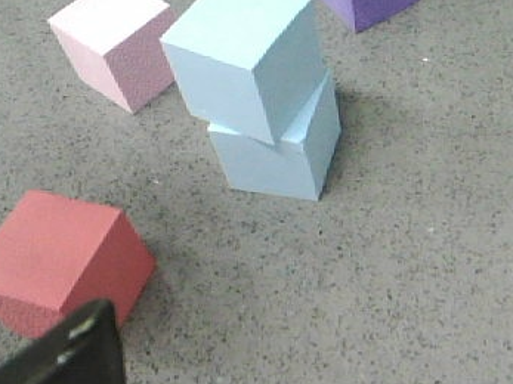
The correct sideways move for the gripper to avoid the pink cube seen at x=108, y=30 is to the right.
Looking at the red textured cube seen at x=61, y=251, you'd find the gripper off to the right in this shot.
The answer for where the red textured cube seen at x=61, y=251 is vertically in the image relative to the pink cube seen at x=108, y=30 is down.
